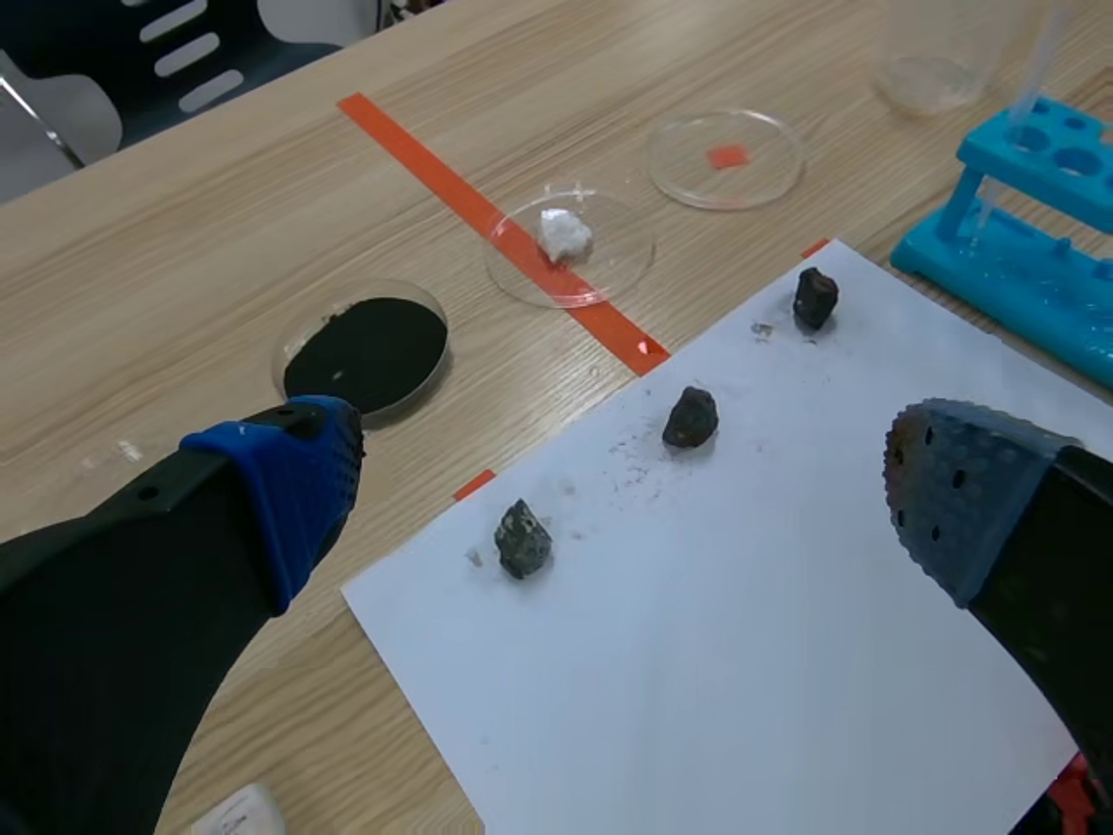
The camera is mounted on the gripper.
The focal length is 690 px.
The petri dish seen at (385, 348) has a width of 8.5 centimeters.
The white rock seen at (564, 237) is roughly 2.8 centimeters across.
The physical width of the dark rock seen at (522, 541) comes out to 2.3 centimeters.
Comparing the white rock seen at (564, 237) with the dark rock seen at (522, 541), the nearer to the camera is the dark rock.
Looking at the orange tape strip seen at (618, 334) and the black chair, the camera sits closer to the orange tape strip.
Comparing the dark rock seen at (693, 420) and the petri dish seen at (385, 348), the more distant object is the petri dish.
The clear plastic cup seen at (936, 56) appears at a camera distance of 39.4 centimeters.
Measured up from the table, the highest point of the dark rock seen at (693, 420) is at 1.8 centimeters.
